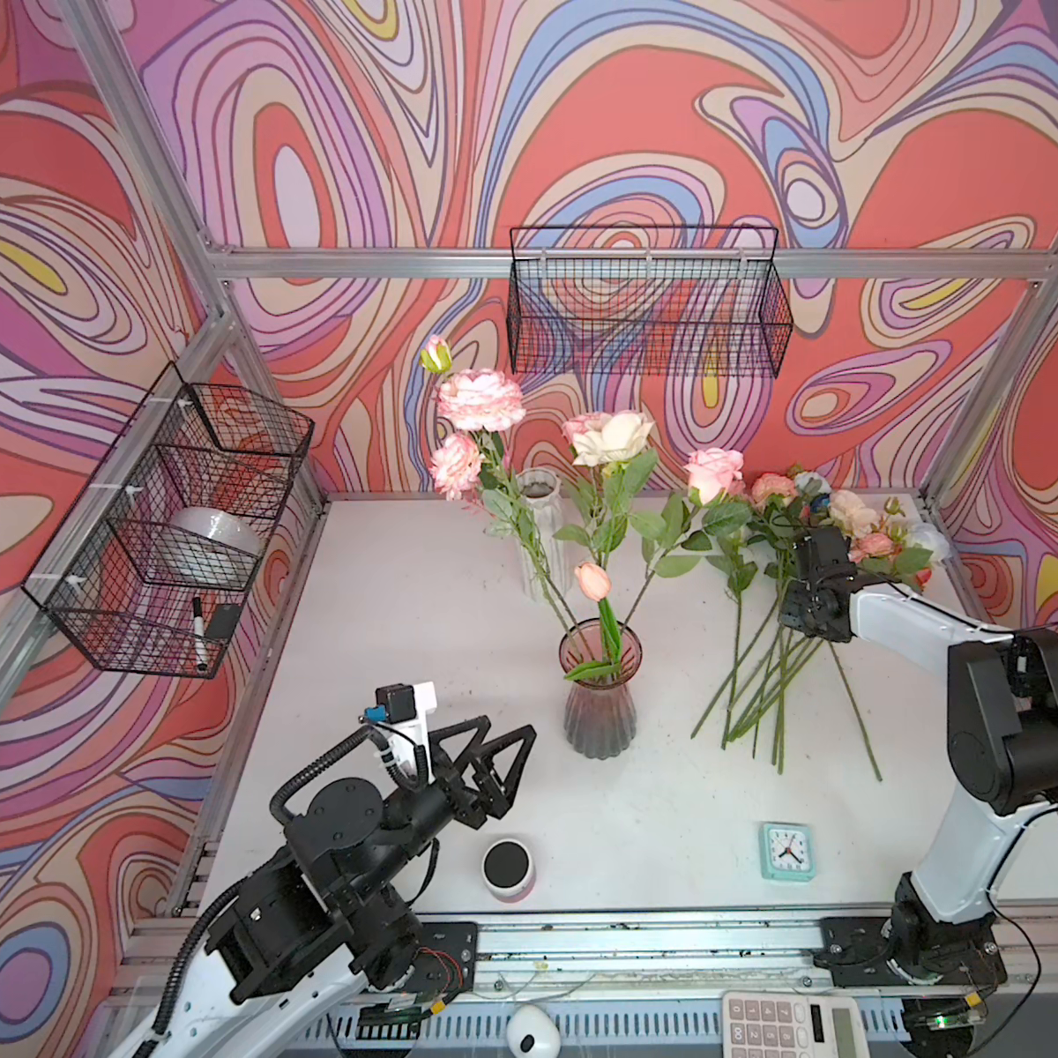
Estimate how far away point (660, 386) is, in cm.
111.5
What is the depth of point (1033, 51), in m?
0.769
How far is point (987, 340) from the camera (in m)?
1.057
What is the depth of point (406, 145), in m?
0.837
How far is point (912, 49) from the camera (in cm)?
77.1
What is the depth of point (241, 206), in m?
0.873
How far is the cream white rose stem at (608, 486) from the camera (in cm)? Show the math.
True span ≈ 17.4 cm
Edge pixels: (603, 561), (612, 412)
Span in pixels = √((612 - 603)² + (561 - 412)²) = 149 px
Focal length ≈ 650 px
Distance from the camera = focal length × true span / span in pixels = 650 × 17.4 / 149 = 75.9 cm
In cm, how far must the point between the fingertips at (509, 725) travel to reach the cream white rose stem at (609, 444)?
31.4
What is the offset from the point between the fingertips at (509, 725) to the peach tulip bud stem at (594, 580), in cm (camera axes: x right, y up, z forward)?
8.9, 14.9, 5.0
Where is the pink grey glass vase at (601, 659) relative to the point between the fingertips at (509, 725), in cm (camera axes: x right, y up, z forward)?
9.8, 4.9, 12.7
